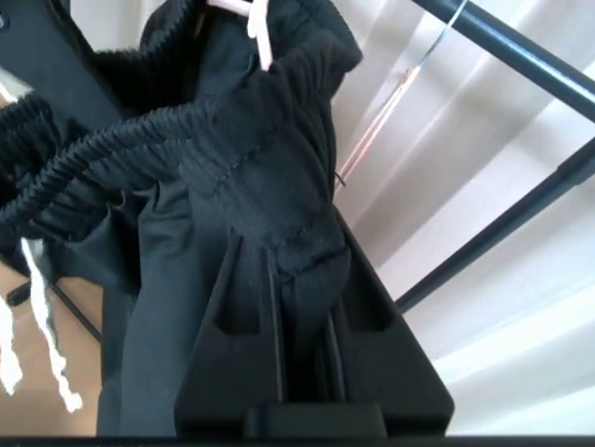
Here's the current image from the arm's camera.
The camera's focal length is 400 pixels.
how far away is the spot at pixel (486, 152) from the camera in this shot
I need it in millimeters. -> 608
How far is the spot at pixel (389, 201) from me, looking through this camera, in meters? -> 0.759
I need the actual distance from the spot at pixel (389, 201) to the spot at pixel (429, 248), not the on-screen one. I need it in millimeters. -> 111
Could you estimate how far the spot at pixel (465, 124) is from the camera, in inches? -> 23.9
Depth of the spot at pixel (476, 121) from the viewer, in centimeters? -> 59.6
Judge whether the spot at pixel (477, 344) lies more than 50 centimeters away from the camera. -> Yes
